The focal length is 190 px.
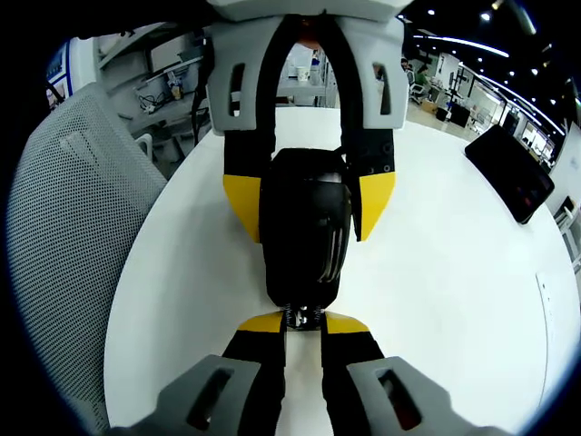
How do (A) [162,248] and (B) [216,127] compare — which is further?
(A) [162,248]

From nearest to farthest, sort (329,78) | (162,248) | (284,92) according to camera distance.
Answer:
(162,248) < (329,78) < (284,92)

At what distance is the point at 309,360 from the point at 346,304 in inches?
1.92

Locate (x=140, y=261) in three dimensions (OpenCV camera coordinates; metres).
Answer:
(-0.161, 0.039, 0.145)

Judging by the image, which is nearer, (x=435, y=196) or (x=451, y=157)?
(x=435, y=196)

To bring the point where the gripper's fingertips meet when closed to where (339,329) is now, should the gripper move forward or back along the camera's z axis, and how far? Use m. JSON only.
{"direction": "back", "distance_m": 0.044}

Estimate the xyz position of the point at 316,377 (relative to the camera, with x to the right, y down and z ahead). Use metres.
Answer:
(0.012, 0.101, 0.096)

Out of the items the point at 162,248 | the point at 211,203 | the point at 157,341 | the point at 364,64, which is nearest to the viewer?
the point at 364,64

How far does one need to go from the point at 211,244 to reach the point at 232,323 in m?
0.07

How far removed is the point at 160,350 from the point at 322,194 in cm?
16.4

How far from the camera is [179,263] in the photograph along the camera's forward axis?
5.80 inches

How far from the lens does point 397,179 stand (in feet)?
0.73

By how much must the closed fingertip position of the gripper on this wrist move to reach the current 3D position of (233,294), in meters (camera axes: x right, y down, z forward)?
(-0.053, -0.007, 0.008)

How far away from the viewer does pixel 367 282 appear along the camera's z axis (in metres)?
0.14

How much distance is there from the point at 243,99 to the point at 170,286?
0.499ft

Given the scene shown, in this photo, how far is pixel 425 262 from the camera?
0.15 meters

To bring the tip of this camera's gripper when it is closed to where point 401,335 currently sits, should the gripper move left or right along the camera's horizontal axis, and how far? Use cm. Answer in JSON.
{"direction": "right", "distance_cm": 7.3}

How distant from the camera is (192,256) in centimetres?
15.3

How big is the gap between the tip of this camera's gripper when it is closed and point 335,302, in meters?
0.02

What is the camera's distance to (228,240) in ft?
0.54

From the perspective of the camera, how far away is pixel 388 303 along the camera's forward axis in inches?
5.04

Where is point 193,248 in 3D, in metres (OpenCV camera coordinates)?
(-0.096, 0.023, 0.158)

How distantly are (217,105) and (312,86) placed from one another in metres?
0.88

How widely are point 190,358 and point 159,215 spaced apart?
0.16 metres

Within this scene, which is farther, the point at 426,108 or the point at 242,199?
the point at 426,108

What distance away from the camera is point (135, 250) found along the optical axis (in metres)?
0.15

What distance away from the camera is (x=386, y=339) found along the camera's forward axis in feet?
0.36
